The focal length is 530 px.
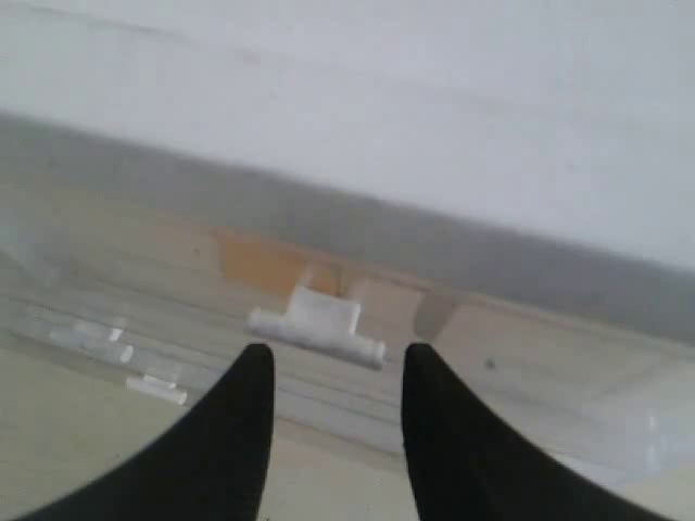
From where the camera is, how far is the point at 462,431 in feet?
0.266

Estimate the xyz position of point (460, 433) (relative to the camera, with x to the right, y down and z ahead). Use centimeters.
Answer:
(1.7, 2.9, 8.0)

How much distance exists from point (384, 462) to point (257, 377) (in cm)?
19.2

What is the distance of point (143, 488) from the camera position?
0.065m

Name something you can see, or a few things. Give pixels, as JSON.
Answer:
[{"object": "sponge", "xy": [269, 264]}]

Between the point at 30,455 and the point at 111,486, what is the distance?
0.255 meters

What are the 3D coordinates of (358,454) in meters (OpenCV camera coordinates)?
(0.006, 0.108, 0.268)

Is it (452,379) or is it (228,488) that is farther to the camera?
(452,379)

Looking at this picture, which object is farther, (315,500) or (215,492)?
(315,500)

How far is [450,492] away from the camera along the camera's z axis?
0.258ft

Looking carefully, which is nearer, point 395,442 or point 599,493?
point 599,493

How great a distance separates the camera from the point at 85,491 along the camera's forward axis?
6.5 centimetres

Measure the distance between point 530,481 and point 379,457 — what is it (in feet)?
0.706

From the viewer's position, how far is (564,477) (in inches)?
2.76

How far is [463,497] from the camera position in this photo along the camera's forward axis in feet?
0.231

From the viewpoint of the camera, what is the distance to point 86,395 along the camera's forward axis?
28.5 centimetres

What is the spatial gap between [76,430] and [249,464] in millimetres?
238

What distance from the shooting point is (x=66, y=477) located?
0.266 meters
